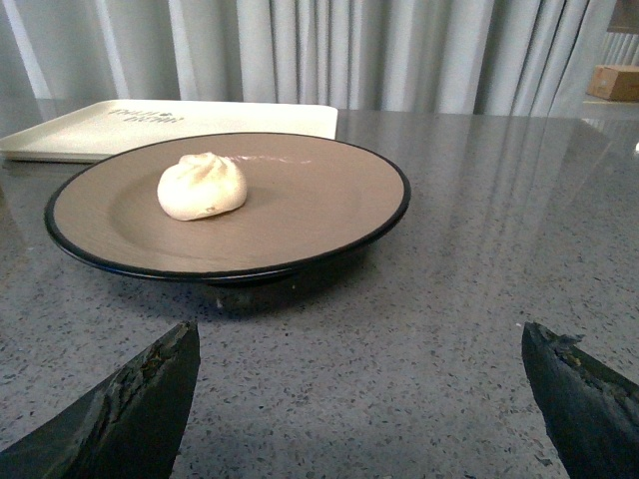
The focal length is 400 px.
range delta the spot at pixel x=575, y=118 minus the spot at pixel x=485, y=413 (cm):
48.2
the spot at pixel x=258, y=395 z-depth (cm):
17.2
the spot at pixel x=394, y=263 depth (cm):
26.5
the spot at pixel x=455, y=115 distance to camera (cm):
65.9
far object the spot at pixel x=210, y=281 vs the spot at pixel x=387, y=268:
spot at pixel x=387, y=268
